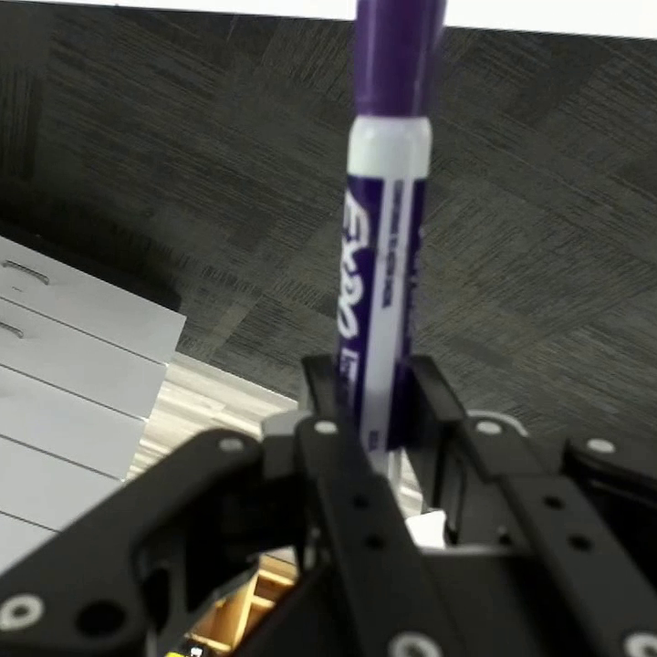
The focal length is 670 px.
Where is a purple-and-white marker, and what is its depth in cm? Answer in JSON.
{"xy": [396, 192], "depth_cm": 13.3}
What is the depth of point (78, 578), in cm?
8.7
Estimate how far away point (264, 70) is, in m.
1.09
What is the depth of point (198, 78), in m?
1.14
